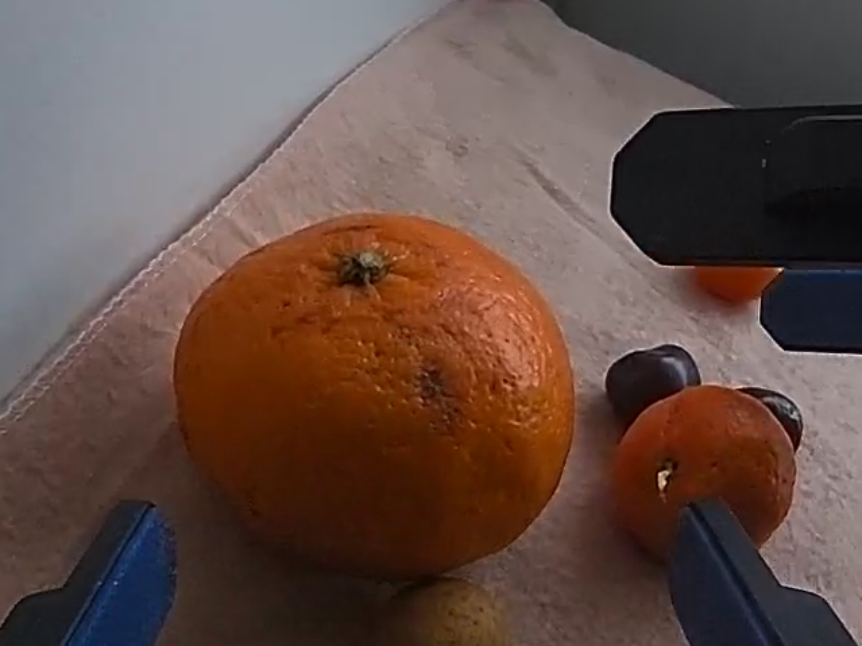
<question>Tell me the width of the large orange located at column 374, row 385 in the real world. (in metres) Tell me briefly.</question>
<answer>Probably around 0.069 m.</answer>
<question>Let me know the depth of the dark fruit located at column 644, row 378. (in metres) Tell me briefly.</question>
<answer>The dark fruit located at column 644, row 378 sits about 0.200 m away.</answer>
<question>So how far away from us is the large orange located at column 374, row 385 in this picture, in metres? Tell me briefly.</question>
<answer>Depth: 0.126 m.</answer>
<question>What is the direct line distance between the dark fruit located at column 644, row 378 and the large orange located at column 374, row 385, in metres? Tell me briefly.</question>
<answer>Close to 0.097 m.</answer>
